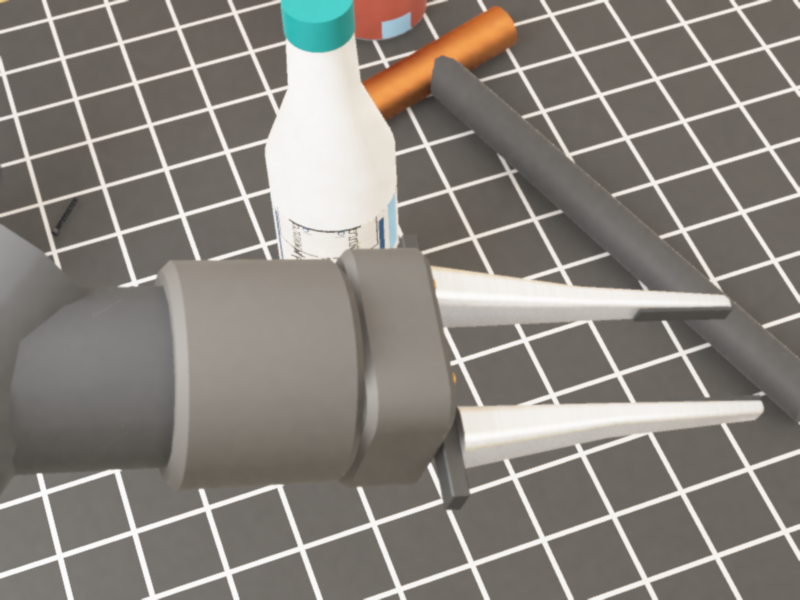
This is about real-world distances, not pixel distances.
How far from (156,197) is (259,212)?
0.061m

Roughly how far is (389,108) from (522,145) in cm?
8.4

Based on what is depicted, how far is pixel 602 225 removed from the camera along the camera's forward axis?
2.627ft

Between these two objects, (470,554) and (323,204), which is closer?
(323,204)

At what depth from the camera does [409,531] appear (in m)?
0.720

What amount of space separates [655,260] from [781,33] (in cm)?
21.9

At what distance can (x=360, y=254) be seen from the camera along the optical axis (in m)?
0.464

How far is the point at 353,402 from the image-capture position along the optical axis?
0.439m

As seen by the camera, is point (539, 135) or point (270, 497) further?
point (539, 135)

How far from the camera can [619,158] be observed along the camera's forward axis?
857 millimetres

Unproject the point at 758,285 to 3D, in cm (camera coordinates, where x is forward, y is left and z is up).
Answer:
(80.2, -19.4, 0.8)

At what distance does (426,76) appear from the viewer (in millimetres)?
869

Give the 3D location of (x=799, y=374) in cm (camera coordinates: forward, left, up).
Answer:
(73.7, -19.9, -3.7)

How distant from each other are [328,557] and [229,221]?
0.218 metres

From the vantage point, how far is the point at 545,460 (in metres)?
0.741

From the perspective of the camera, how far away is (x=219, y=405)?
0.427m

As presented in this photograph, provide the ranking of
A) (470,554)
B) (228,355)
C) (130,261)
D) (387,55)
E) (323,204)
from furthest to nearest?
(387,55)
(130,261)
(470,554)
(323,204)
(228,355)
